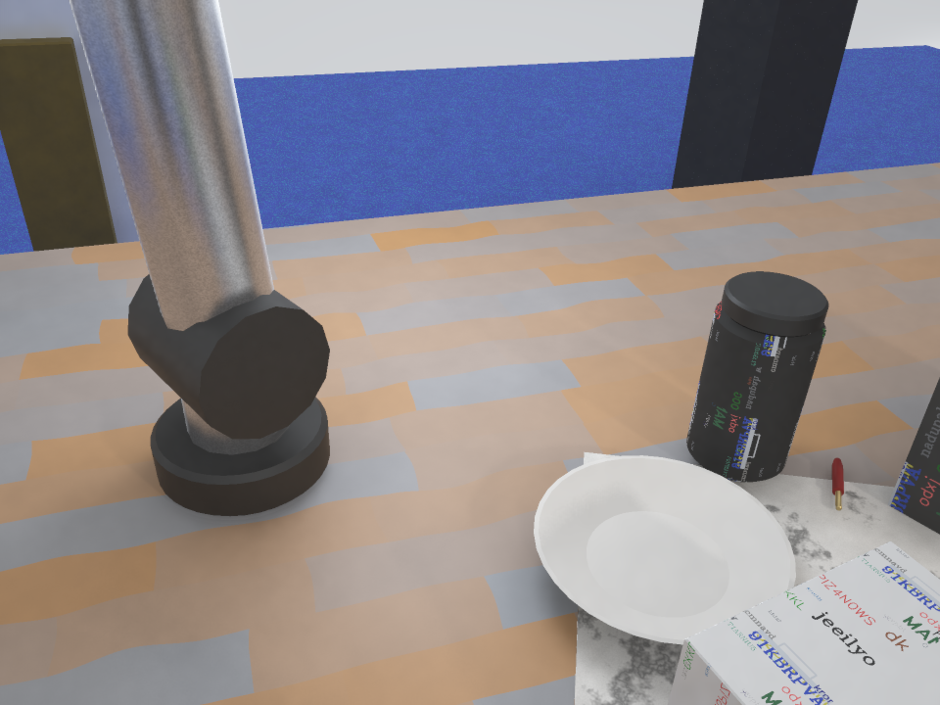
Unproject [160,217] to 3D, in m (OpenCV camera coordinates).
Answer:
(-0.168, -0.073, 0.448)

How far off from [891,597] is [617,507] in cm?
19.1

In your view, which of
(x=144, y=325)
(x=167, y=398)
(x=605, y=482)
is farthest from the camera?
(x=167, y=398)

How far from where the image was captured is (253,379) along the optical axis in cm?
50.1

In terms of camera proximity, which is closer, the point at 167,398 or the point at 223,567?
the point at 223,567

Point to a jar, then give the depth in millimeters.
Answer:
[756, 374], 532 millimeters

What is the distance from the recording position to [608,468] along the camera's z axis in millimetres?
562

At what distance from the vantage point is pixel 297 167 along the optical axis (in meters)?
3.303

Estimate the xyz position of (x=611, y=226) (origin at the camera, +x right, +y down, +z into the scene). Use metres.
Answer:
(0.165, -0.146, 0.961)

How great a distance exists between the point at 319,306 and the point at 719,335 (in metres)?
0.389

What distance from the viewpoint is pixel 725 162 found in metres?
2.738

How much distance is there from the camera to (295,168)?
3293 mm

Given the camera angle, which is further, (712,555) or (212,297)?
(712,555)

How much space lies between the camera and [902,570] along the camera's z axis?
1.325 feet

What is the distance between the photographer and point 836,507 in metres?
0.560

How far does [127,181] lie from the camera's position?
0.445 meters

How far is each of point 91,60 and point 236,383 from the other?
0.190 meters

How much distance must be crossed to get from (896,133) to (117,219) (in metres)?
3.559
